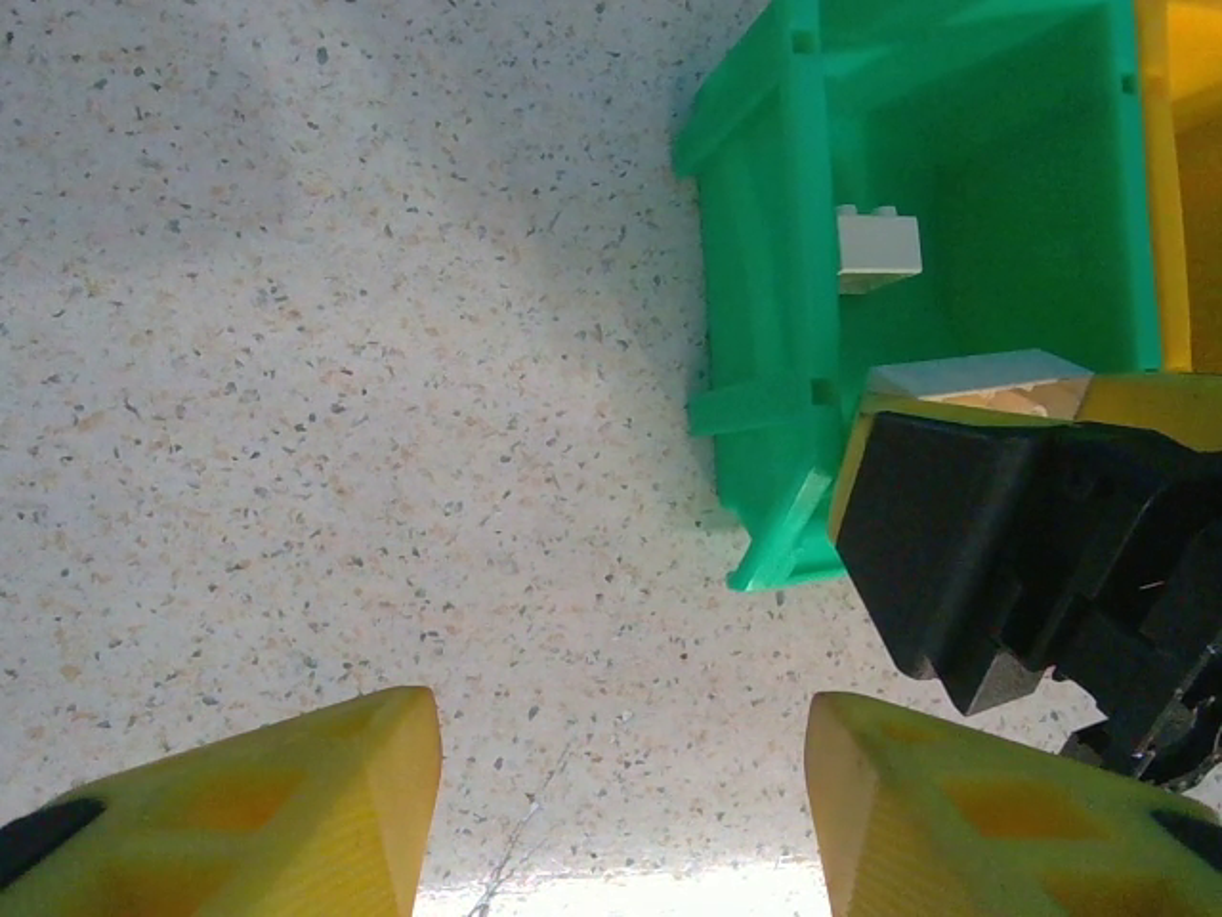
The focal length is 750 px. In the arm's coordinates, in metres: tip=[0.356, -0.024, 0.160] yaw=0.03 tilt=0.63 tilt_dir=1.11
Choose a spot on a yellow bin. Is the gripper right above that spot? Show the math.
Yellow bin: pixel (1186, 67)
Where the gripper would land: (470, 601)
Gap right in the picture ~ 0.230 m
Gap up in the picture ~ 0.179 m
Picture right, in the arm's axes = (cos(yaw), sin(yaw)) = (cos(0.03), sin(0.03)) = (1.000, 0.030)
Picture up, in the arm's axes = (-sin(yaw), cos(yaw)) = (-0.030, 1.000)
Move = gap right * picture right + gap up * picture up = 0.230 * (1.000, 0.030) + 0.179 * (-0.030, 1.000) = (0.225, 0.186) m
New position = tip + move = (0.356, -0.024) + (0.225, 0.186) = (0.581, 0.162) m
Distance to move = sqrt(0.225**2 + 0.186**2) = 0.292 m
Lined up (within 0.02 m)? 0.292 >= 0.02, so no
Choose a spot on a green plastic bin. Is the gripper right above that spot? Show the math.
Green plastic bin: pixel (986, 119)
Where the gripper would land: (470, 601)
Gap right in the picture ~ 0.178 m
Gap up in the picture ~ 0.171 m
Picture right, in the arm's axes = (cos(yaw), sin(yaw)) = (cos(0.03), sin(0.03)) = (1.000, 0.030)
Picture up, in the arm's axes = (-sin(yaw), cos(yaw)) = (-0.030, 1.000)
Move = gap right * picture right + gap up * picture up = 0.178 * (1.000, 0.030) + 0.171 * (-0.030, 1.000) = (0.173, 0.176) m
New position = tip + move = (0.356, -0.024) + (0.173, 0.176) = (0.529, 0.152) m
Distance to move = sqrt(0.173**2 + 0.176**2) = 0.247 m
Lined up (within 0.02 m)? 0.247 >= 0.02, so no
